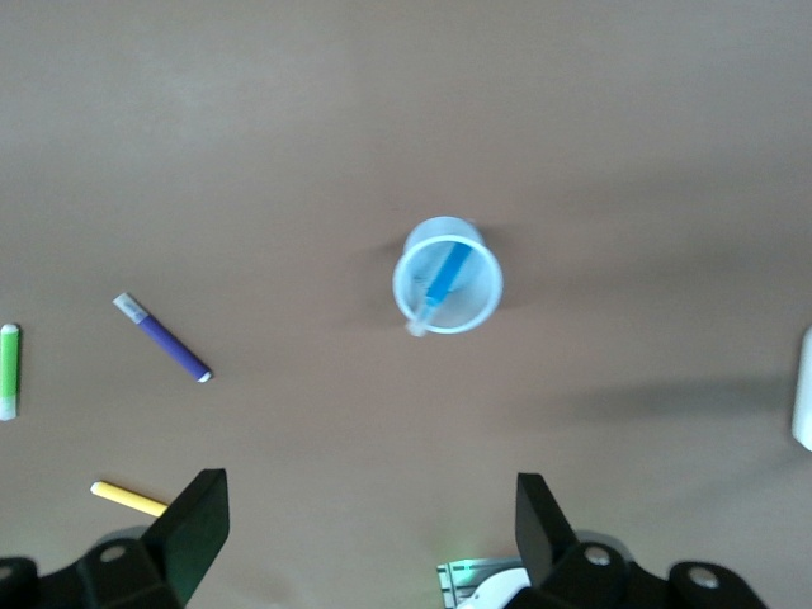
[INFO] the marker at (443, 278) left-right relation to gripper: Right.
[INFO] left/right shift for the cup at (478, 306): 8 centimetres to the right.
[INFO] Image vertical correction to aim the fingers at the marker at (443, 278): Up.
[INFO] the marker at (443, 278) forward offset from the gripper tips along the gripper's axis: 30 centimetres.
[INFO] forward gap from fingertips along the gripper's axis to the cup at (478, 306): 29 centimetres.
